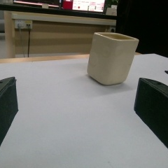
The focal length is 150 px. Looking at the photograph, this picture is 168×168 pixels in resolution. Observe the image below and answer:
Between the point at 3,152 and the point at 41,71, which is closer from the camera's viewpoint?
the point at 3,152

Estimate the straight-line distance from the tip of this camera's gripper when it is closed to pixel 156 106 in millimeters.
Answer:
53

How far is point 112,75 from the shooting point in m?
0.357

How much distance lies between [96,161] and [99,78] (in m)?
0.212

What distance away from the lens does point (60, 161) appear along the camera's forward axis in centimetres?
17.7

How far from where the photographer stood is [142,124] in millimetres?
267

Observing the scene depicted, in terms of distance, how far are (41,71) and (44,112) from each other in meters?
0.170

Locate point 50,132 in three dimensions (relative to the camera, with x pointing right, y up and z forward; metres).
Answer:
(-0.048, -0.070, 0.212)

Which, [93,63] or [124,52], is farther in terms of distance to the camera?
[93,63]

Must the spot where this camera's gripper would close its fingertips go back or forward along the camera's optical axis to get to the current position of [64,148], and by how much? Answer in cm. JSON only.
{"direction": "forward", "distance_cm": 8.2}

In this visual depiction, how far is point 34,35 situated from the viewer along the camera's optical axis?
1544mm

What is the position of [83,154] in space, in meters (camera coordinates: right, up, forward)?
(-0.001, -0.089, 0.192)

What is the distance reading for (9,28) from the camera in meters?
1.512

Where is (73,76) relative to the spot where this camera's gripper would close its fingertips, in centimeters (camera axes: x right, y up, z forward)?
(-2.0, 2.1, 28.1)

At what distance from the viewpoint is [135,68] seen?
0.533m

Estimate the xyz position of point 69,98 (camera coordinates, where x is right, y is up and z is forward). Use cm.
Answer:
(-2.9, -2.8, 29.9)

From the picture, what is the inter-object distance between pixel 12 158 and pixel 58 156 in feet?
0.179

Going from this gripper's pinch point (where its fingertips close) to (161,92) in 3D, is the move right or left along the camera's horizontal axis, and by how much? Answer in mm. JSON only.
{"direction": "right", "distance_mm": 50}

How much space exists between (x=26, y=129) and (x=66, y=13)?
1.222 m

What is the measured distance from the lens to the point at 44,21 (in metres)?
1.527

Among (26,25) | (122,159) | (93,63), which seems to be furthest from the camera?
(26,25)

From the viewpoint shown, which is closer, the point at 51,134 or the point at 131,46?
the point at 51,134

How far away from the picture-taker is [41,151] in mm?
183

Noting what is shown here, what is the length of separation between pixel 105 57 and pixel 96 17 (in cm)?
122.9

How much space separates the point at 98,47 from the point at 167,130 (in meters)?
0.285

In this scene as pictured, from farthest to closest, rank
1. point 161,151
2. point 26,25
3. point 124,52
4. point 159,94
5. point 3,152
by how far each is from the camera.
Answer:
point 26,25, point 124,52, point 161,151, point 3,152, point 159,94

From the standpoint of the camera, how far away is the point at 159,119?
94mm
